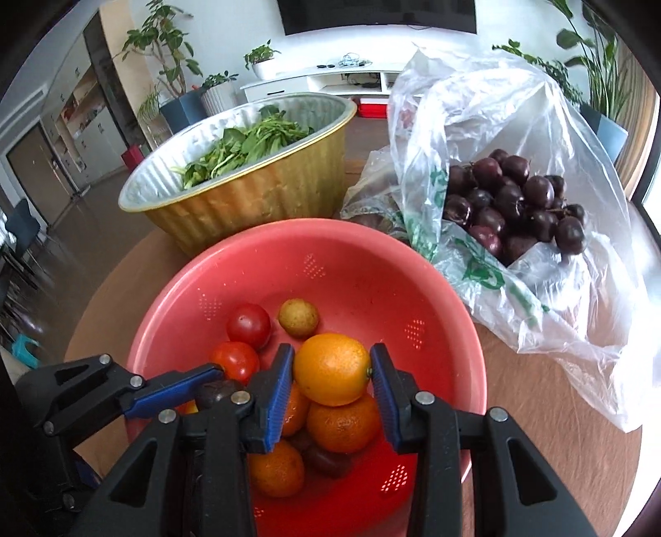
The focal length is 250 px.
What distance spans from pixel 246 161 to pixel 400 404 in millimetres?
229

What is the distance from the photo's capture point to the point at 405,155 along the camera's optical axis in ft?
0.483

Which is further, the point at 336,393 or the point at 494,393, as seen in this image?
the point at 494,393

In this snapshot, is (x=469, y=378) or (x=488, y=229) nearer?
(x=469, y=378)

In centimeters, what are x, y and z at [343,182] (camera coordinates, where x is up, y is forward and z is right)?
(9.9, 22.7, 1.1)

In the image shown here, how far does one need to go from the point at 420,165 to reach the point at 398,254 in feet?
0.214

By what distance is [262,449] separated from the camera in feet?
0.215

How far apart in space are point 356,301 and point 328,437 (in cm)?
8.7

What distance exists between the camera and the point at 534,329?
0.119m

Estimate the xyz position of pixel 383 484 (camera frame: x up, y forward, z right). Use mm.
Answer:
(-96, 93, 25)

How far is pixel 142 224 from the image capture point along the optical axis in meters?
1.320

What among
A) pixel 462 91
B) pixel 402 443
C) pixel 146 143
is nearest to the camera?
pixel 402 443

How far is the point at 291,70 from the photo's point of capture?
1.405 meters

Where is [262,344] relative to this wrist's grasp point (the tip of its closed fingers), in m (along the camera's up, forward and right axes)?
(-0.002, 0.033, -0.048)

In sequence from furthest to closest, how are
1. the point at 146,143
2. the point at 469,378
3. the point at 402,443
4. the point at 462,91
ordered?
the point at 146,143, the point at 462,91, the point at 469,378, the point at 402,443

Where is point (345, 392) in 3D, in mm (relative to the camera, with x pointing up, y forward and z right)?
(-46, 105, 6)

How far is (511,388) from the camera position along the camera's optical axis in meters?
0.131

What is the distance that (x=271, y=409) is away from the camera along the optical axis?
75mm

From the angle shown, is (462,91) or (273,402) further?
(462,91)

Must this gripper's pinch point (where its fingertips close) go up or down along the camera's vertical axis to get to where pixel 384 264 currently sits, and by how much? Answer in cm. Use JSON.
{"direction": "up", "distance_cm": 4.9}

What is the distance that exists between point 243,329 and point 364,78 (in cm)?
201.3

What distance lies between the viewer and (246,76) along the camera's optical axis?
4.591ft

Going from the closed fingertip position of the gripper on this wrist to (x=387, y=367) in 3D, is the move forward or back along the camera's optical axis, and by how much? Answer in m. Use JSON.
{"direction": "back", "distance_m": 0.030}

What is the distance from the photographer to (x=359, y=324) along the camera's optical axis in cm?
16.7

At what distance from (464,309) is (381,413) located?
6.1 cm

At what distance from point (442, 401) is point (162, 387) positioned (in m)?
0.123

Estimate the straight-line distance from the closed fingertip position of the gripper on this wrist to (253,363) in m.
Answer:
0.049
